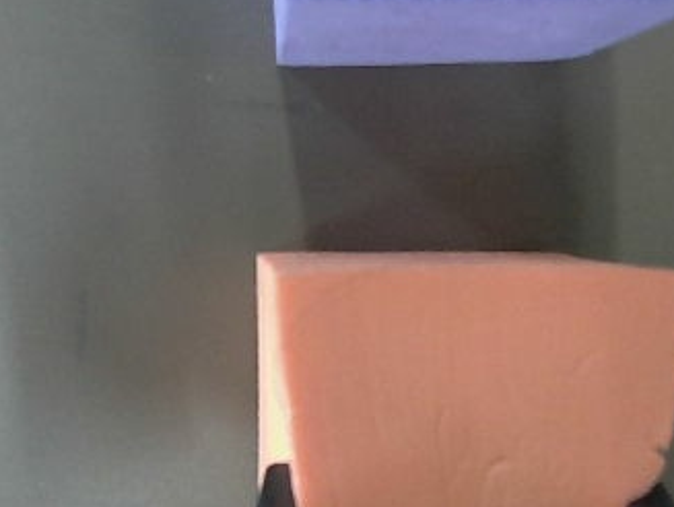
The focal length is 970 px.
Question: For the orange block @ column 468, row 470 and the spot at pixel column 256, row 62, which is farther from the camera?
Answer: the spot at pixel column 256, row 62

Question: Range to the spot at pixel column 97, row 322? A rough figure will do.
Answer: About 18 centimetres from the camera.

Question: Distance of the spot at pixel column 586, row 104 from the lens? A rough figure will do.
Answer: Roughly 19 centimetres from the viewpoint.

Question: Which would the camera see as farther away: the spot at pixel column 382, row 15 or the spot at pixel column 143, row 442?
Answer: That's the spot at pixel column 143, row 442.

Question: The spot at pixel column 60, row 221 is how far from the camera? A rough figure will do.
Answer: Roughly 18 centimetres.

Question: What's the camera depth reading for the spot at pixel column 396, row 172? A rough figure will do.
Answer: That's 19 centimetres.

